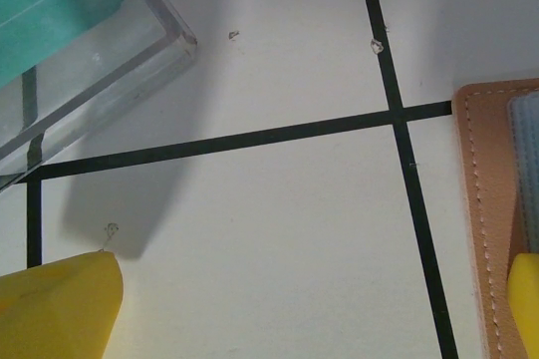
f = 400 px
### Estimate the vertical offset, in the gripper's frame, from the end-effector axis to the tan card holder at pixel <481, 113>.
Up: 1.2 in.

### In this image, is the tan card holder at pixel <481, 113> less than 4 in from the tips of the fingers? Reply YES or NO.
YES.

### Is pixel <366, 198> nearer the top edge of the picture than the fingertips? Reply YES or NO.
YES.

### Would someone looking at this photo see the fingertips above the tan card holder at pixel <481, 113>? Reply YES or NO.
NO.

